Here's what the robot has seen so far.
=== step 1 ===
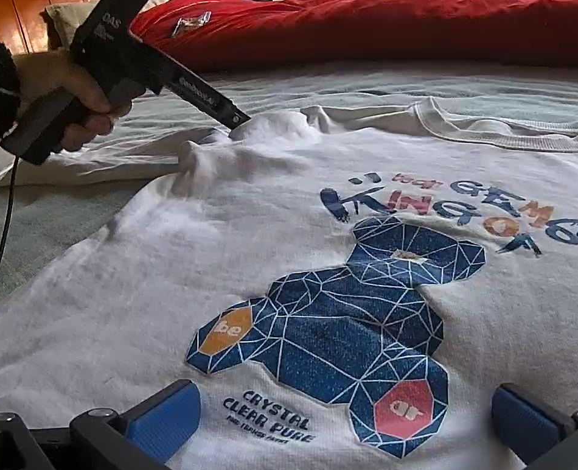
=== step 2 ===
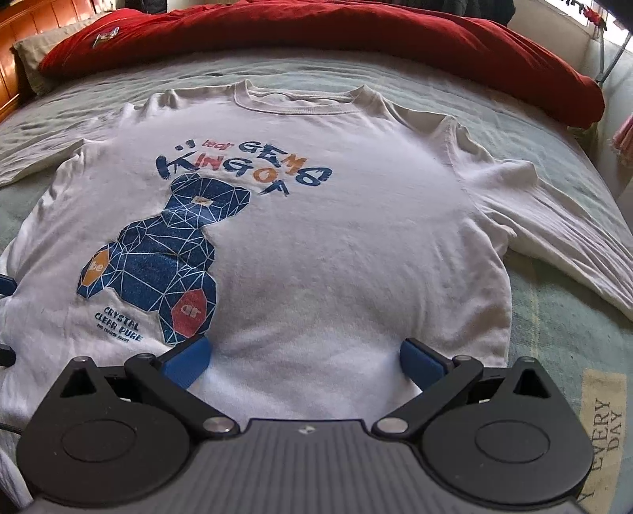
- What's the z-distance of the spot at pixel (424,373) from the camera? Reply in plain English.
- I'd say 104mm.
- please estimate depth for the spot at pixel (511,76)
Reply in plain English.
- I'd say 395mm.
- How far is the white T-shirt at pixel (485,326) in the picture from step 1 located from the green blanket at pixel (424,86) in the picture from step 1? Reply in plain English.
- The distance is about 409mm.
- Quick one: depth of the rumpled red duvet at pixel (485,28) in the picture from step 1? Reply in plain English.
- Around 552mm.
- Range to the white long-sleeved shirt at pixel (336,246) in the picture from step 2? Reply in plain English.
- Depth: 171mm.
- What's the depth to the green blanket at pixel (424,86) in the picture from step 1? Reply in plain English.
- Maybe 493mm.
